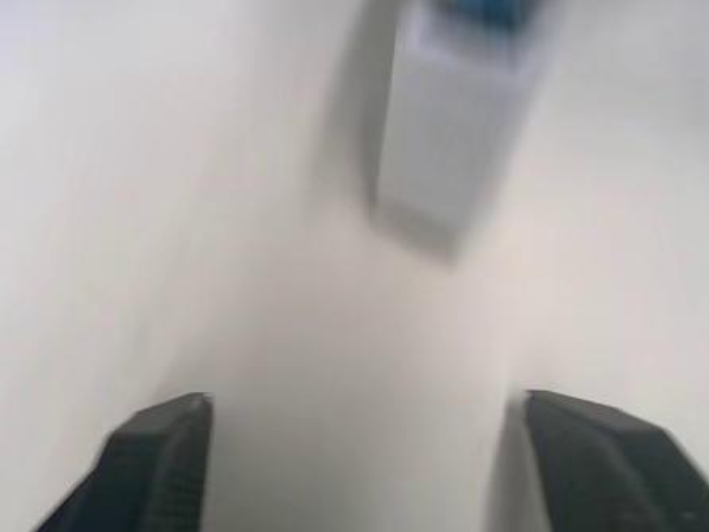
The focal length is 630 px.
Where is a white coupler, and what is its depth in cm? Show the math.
Location: (453, 124)
Endpoints: (391, 95), (516, 133)
Apparent size = sqrt((516 - 391)**2 + (133 - 95)**2) = 131 px
Physical size ~ 1.9 cm
Distance = focal length * physical size / apparent size = 630 * 1.9 / 131 = 9.1 cm
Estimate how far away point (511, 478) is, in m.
0.10
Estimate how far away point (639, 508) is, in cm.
6.6
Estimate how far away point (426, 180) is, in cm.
10.4
